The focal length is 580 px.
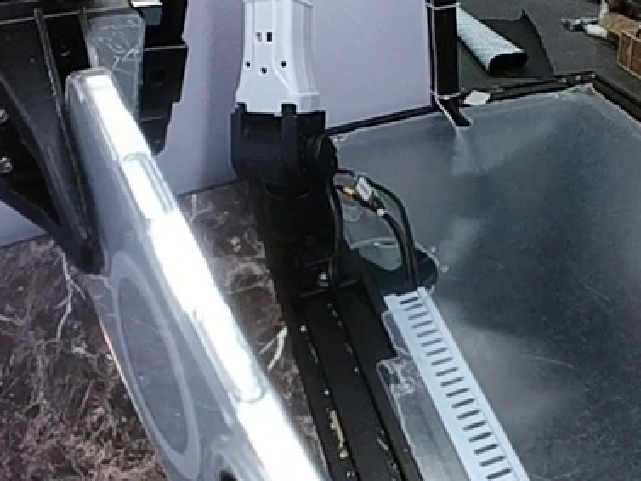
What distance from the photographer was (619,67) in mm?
2745

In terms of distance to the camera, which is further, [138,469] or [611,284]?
[611,284]

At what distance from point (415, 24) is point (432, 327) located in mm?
432

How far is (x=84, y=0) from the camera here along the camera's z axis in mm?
174

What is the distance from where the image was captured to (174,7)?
199 millimetres

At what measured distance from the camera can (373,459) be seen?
390mm

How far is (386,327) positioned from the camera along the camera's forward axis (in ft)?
1.603

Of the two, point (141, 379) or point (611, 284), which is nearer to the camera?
point (141, 379)

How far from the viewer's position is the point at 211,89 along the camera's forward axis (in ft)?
2.295

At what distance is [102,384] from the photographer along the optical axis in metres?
0.476

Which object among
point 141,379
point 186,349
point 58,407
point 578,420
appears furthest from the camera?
point 58,407

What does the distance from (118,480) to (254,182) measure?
0.286 metres

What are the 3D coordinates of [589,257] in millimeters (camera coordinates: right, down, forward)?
(258, 14, 522)

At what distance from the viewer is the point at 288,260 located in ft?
1.827

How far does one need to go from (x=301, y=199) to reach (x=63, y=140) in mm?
393

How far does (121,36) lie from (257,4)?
0.314 metres

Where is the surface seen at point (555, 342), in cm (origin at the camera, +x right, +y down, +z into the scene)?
(19.3, 8.2, 44.9)

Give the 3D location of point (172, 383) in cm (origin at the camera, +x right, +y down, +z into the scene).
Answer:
(-3.0, 2.9, 11.4)

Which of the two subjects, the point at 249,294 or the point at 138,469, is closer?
the point at 138,469

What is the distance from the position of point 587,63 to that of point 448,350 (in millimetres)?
2894

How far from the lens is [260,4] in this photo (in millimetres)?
457

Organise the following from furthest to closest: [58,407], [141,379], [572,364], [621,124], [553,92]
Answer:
[553,92] > [621,124] > [58,407] > [572,364] > [141,379]

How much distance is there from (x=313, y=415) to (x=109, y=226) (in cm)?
33.6
